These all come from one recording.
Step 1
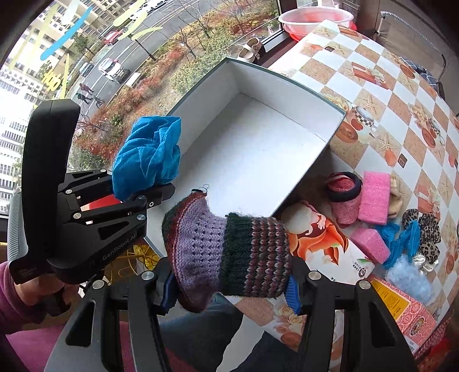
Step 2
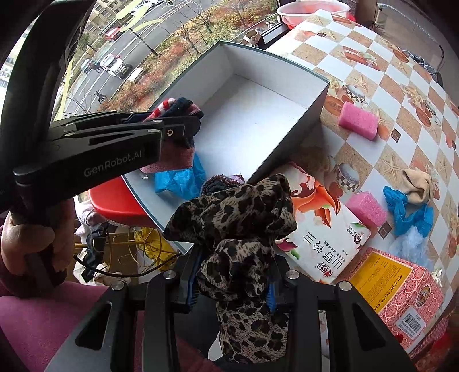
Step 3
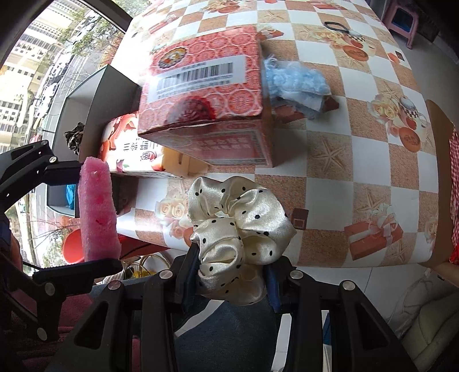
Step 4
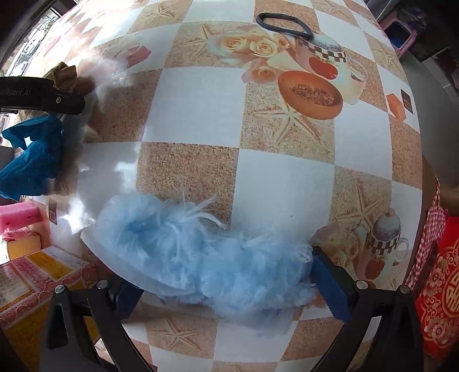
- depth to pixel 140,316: 11 cm
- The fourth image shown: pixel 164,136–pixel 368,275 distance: 20 cm
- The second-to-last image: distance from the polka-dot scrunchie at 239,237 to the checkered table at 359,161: 21 cm
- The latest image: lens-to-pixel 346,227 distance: 11 cm
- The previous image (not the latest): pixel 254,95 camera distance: 7 cm
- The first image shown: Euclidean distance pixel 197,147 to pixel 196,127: 4 cm
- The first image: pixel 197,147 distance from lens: 32 cm
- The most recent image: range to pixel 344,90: 10 cm
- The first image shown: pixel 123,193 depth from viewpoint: 14 cm
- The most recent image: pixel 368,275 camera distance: 11 cm
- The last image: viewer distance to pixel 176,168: 11 cm
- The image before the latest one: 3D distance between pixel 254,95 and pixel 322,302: 10 cm
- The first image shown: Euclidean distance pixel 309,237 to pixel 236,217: 13 cm
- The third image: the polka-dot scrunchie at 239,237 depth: 8 cm
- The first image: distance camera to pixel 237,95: 31 cm
